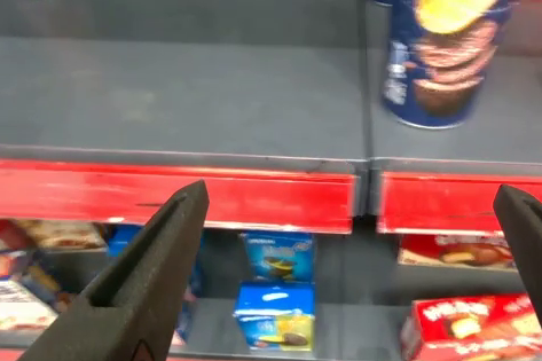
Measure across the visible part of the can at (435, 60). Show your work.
True size ~ 5.9 cm
Opposite edges: (388, 55), (486, 66)
Size in pixels = sqrt((486 - 388)**2 + (66 - 55)**2) = 99 px
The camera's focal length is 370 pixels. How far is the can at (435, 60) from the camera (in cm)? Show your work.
Distance = focal length * true size / size in pixels = 370 * 5.9 / 99 = 22.1 cm
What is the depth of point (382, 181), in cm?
23.0
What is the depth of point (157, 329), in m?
0.085
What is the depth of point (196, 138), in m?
0.244
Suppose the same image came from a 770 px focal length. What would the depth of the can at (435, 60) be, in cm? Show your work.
Distance = focal length * true size / size in pixels = 770 * 5.9 / 99 = 45.9 cm
